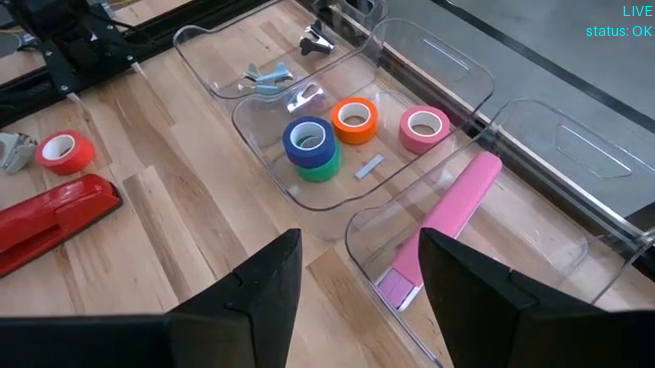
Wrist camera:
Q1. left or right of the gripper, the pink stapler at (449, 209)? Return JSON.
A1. {"answer": "right"}

